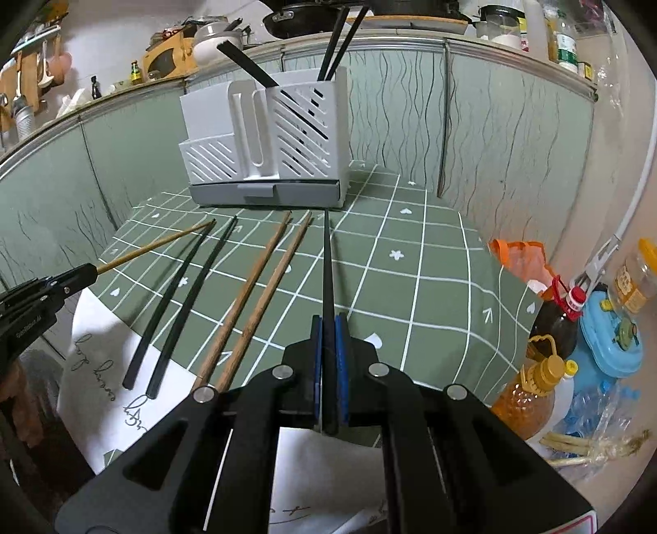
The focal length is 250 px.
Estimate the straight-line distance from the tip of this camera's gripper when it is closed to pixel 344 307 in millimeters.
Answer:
71

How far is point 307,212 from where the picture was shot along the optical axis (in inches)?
12.54

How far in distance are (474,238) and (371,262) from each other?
0.13 m

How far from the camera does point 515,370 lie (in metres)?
0.20

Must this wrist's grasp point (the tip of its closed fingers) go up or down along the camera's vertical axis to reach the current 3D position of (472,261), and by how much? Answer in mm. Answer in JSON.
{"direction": "up", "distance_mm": 38}

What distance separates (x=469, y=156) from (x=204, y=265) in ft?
2.06

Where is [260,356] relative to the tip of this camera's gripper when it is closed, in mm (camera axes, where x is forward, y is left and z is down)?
(40, 48, 31)

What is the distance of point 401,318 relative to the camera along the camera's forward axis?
0.19 m

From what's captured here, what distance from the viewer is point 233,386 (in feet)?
0.50

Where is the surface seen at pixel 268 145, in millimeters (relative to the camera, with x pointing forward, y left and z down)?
(289, 72, -148)

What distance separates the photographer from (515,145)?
0.45 meters

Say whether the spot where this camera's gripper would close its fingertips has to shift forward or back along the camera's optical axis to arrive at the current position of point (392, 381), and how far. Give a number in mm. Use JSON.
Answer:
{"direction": "back", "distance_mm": 60}

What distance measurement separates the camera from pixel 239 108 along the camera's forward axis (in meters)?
0.26

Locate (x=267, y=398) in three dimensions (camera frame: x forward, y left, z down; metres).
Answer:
(0.062, 0.016, 0.038)

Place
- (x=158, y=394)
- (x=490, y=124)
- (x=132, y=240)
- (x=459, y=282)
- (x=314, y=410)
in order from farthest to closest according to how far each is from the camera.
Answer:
(x=490, y=124), (x=132, y=240), (x=459, y=282), (x=158, y=394), (x=314, y=410)

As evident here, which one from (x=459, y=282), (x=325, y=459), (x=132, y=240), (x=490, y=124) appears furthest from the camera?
(x=490, y=124)

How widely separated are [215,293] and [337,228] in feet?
0.49

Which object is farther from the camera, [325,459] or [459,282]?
[459,282]

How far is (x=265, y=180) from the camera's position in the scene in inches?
12.69

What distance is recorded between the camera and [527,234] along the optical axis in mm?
565

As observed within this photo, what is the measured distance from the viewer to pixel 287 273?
23.3cm

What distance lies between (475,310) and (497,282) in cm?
5.4

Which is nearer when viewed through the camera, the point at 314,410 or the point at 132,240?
the point at 314,410

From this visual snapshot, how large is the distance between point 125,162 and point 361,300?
2.851ft

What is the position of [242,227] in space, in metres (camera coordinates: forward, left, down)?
(0.303, 0.104, -0.044)

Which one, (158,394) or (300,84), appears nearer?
(158,394)

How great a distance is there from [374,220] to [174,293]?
0.782 feet
